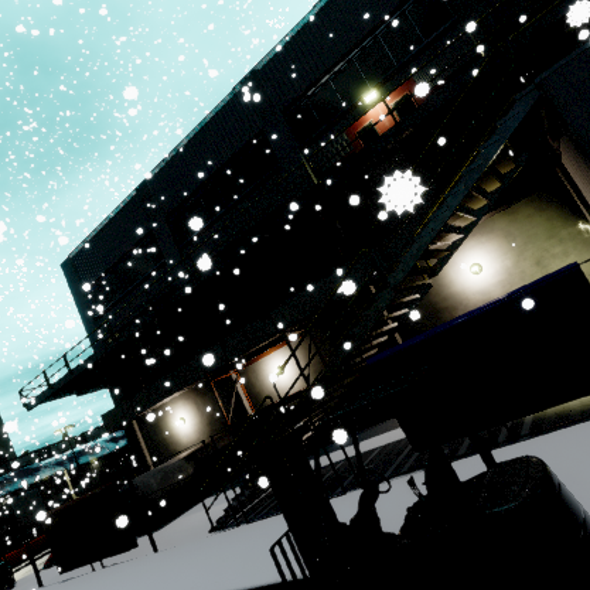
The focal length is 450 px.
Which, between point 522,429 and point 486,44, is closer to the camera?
point 522,429

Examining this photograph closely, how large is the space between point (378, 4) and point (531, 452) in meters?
16.1

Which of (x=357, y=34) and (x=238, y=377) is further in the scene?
(x=238, y=377)

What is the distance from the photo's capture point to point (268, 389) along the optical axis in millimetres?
20323

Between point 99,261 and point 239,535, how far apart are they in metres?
20.1

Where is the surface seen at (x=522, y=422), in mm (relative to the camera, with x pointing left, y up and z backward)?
(-4336, -2416, -8713)

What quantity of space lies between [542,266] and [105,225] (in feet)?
70.7

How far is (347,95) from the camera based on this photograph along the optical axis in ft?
57.1

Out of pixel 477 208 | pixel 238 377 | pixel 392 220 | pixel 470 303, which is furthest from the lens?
pixel 238 377

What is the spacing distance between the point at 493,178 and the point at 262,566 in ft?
27.7

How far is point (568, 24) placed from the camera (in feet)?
40.0

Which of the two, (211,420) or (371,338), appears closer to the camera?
(371,338)

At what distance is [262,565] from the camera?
7.30 metres

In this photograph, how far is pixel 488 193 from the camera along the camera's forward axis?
34.3ft

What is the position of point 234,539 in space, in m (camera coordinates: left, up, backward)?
(1.30, -5.17, -9.61)

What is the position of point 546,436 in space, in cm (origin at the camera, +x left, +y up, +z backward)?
(-383, -215, -697)

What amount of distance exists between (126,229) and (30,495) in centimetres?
3435

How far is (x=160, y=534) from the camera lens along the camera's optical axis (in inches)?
602

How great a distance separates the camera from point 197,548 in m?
10.4

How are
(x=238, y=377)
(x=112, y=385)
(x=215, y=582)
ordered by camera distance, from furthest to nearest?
1. (x=112, y=385)
2. (x=238, y=377)
3. (x=215, y=582)

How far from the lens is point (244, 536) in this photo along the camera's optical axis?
945cm

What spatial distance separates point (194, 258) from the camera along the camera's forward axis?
72.0ft

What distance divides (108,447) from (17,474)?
15.1 metres
